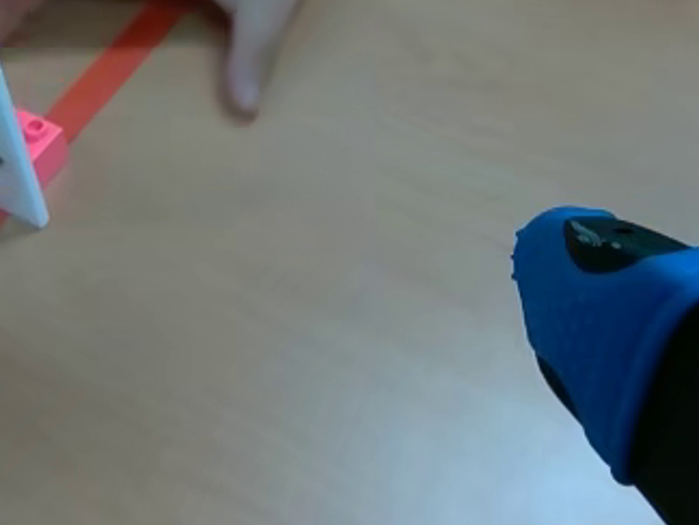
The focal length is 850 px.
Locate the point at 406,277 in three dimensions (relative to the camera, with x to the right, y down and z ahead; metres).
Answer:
(0.022, 0.006, 0.341)

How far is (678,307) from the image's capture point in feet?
0.287

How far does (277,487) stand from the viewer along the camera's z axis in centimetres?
29.2

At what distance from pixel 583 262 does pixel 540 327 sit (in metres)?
0.013

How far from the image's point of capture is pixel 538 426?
31.3 centimetres

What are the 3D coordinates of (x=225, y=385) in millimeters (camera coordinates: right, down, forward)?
(-46, 45, 309)

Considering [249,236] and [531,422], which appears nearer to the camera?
[531,422]

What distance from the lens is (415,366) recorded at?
12.63 inches

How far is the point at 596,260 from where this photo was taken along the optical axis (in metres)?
0.099

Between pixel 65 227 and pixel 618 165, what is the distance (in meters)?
0.239

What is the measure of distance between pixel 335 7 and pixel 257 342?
0.191 meters

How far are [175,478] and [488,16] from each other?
0.893ft

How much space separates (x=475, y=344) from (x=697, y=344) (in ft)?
0.795

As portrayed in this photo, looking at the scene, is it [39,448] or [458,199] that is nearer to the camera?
[39,448]

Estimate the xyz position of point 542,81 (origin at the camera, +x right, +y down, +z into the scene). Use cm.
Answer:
(9.0, -8.6, 40.5)

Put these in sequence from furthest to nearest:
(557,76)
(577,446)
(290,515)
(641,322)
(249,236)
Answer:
1. (557,76)
2. (249,236)
3. (577,446)
4. (290,515)
5. (641,322)

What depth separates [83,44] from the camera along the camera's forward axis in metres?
0.396

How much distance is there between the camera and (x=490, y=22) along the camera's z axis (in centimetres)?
42.4

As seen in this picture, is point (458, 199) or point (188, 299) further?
point (458, 199)

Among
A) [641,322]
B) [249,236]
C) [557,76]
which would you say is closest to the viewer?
[641,322]

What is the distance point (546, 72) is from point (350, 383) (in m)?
0.188

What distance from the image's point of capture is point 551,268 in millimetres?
107

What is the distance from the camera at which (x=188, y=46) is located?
400 millimetres
